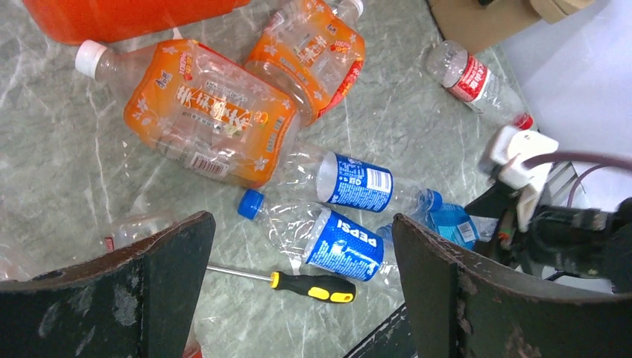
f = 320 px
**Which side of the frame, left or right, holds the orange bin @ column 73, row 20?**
left

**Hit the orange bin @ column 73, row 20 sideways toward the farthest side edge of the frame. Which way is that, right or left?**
right

